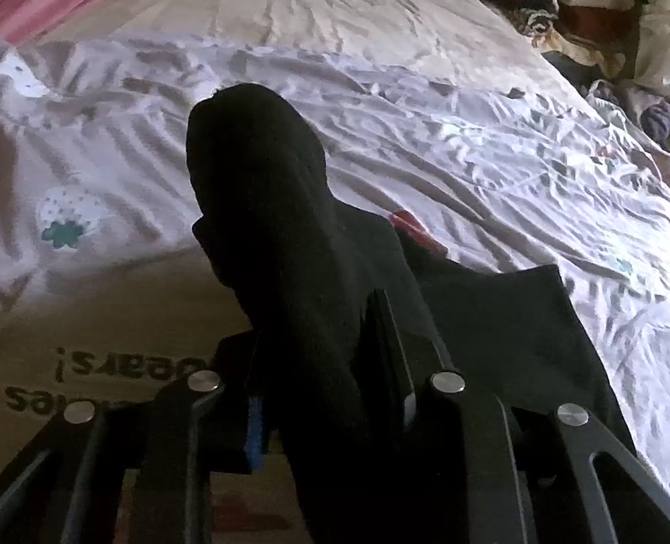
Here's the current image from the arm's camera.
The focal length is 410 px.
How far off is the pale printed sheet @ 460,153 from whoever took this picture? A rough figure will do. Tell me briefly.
Roughly 46 cm from the viewpoint.

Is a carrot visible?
nope

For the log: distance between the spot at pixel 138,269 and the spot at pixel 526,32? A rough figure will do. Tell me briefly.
It comes to 156 cm.

